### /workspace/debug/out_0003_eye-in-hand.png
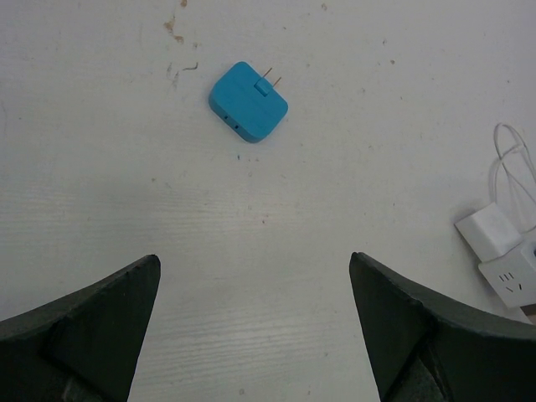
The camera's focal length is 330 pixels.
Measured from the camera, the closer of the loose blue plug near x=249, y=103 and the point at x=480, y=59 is the loose blue plug near x=249, y=103.
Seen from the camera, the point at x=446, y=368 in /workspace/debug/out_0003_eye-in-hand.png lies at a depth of 6.9 centimeters.
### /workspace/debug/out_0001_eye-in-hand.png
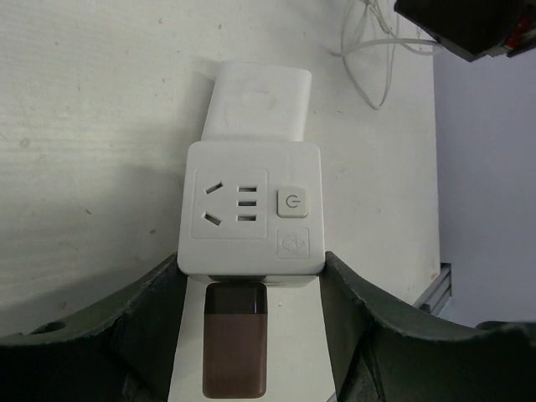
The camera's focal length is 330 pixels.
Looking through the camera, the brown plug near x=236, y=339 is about 12.6 centimeters away.
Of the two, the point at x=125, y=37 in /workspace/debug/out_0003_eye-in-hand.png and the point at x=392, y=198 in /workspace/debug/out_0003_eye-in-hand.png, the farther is the point at x=392, y=198 in /workspace/debug/out_0003_eye-in-hand.png.
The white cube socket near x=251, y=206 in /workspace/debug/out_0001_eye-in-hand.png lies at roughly 13.4 centimeters from the camera.
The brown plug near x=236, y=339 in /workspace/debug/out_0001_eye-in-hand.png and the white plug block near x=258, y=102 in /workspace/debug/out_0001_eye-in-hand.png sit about 11.6 centimeters from each other.
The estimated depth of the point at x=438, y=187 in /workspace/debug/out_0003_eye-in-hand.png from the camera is 40.7 centimeters.
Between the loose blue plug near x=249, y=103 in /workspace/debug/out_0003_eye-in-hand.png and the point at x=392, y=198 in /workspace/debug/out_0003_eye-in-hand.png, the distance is 19.6 centimeters.
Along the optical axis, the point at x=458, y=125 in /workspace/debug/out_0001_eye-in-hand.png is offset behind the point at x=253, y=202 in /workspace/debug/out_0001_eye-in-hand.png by 52.0 centimeters.
